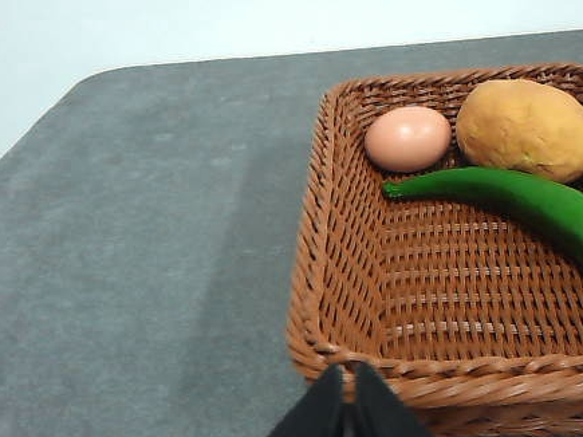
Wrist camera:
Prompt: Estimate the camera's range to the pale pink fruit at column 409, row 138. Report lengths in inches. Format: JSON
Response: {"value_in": 15.7}

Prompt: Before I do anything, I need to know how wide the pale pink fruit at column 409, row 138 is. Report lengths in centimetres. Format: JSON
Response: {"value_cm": 5.7}

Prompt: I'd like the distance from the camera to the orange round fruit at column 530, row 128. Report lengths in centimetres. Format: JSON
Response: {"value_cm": 35.7}

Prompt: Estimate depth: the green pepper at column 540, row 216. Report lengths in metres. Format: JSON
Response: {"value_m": 0.322}

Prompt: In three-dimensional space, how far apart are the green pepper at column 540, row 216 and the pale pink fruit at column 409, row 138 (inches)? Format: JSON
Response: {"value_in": 4.4}

